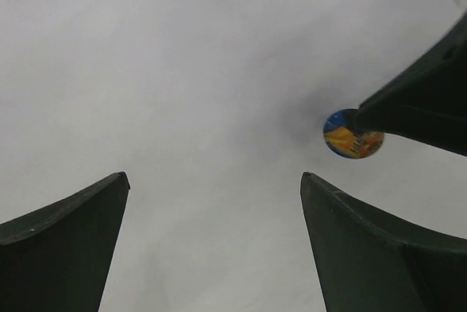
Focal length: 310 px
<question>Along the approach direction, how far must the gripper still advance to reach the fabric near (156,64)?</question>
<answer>0.159 m.</answer>
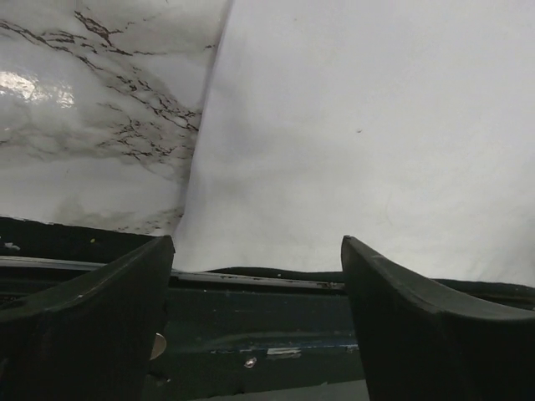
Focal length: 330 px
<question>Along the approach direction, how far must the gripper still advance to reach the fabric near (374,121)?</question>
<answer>0.092 m.</answer>
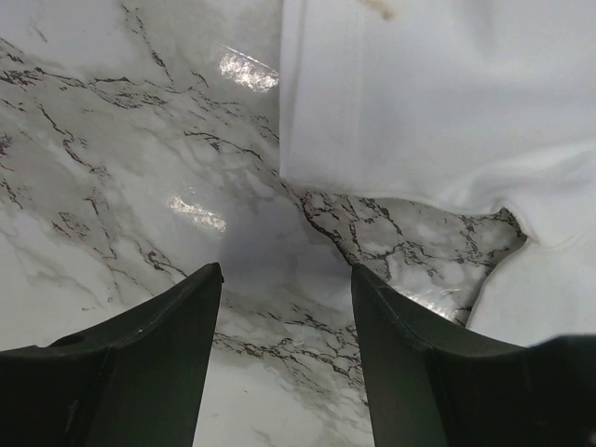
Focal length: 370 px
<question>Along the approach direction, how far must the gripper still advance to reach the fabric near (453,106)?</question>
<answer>0.037 m.</answer>
